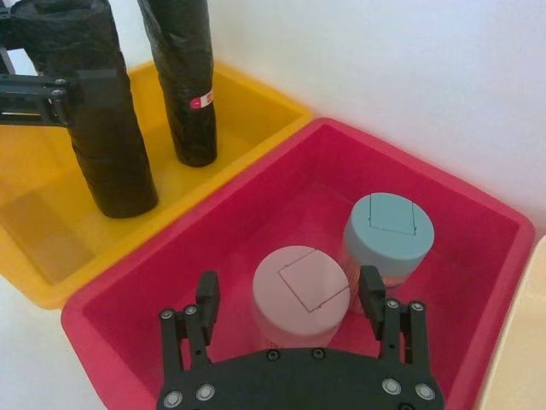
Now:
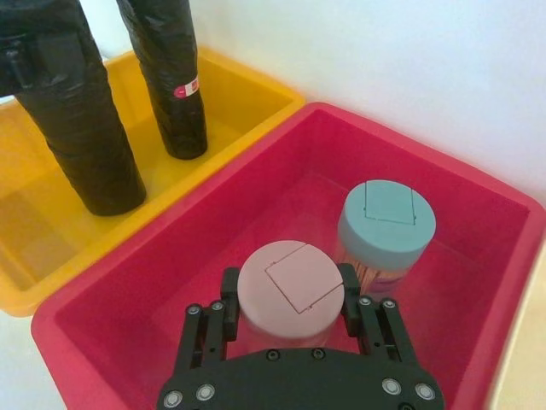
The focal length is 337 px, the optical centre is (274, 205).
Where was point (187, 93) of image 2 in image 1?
[201, 105]
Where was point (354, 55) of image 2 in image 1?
[361, 75]
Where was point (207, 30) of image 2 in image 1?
[221, 44]
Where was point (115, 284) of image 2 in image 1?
[136, 282]
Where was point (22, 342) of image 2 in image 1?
[39, 336]
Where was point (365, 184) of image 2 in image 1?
[370, 196]
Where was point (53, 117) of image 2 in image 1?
[81, 124]
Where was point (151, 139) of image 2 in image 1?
[163, 146]
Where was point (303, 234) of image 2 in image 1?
[307, 241]
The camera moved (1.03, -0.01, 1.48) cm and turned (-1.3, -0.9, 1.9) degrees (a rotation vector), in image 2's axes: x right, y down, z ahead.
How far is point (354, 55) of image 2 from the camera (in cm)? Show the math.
Match in image 1: (361, 75)
Lens distortion: small
Without the rotation = (361, 75) rotated by (1.3, 0.9, -1.9) degrees = (363, 63)
Parallax in x = 363 - 354 = 9 px, too small to triangulate
Depth ≈ 25.1 cm
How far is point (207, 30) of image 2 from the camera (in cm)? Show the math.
Match in image 1: (221, 44)
Lens distortion: small
Without the rotation = (221, 44) rotated by (1.3, 0.9, -1.9) degrees = (220, 37)
Parallax in x = 220 - 207 = 13 px
Pixels from centre = 220 - 274 = -54 px
Depth = (focal length * move right - pixels from centre * move ahead) / parallax = (337 * 1.03 - (-54) * 1.48) / 13 = (347.11 - (-79.92)) / 13 = 427.03 / 13 = 32.8 cm
